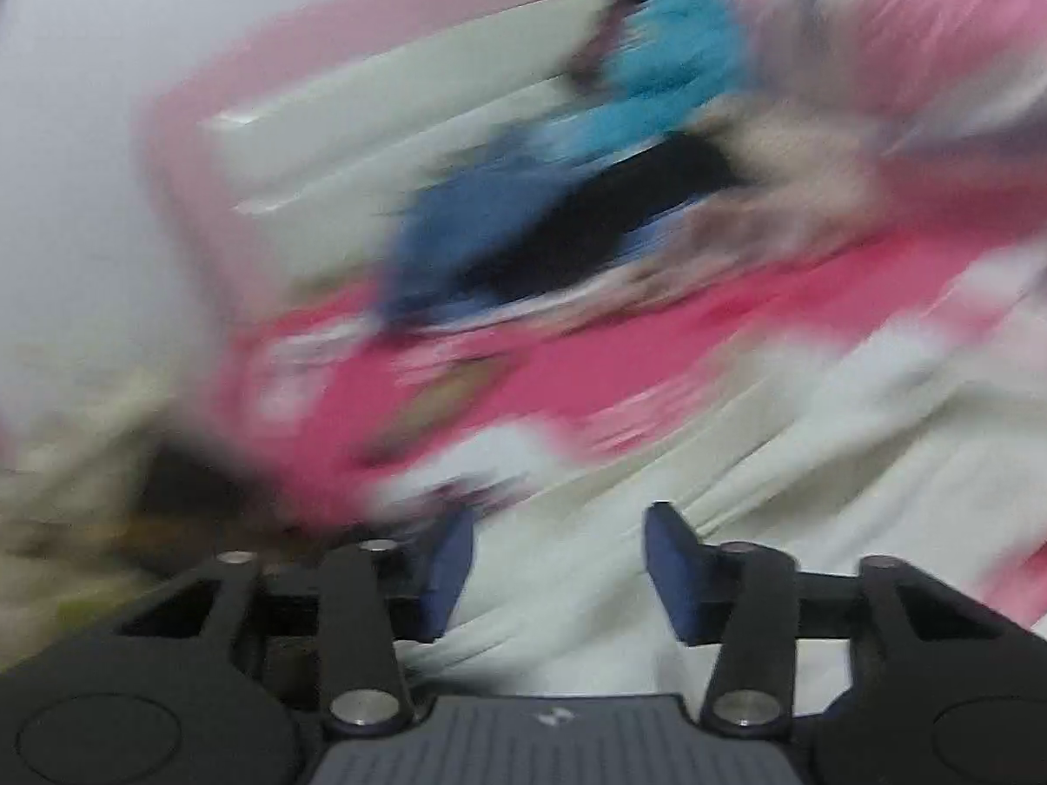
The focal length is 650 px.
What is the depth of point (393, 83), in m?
1.331
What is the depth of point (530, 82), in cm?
149.1
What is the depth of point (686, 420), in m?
0.439
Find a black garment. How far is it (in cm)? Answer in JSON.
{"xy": [585, 231], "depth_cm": 67.6}
